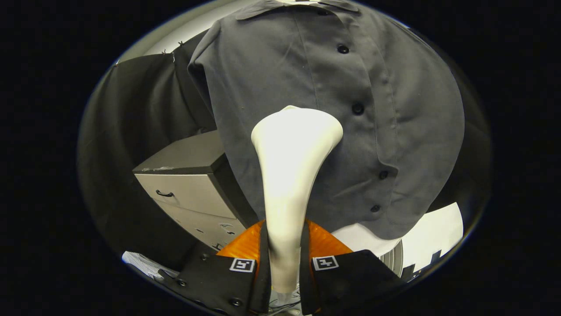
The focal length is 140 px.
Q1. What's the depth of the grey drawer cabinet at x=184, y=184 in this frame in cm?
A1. 25.6

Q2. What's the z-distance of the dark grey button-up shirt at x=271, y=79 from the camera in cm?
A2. 15.2

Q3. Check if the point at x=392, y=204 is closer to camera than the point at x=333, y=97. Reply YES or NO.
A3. NO

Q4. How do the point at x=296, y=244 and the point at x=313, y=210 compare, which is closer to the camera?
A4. point at x=296, y=244

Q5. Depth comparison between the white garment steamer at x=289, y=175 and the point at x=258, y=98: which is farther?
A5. point at x=258, y=98

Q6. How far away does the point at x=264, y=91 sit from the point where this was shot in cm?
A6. 16.1

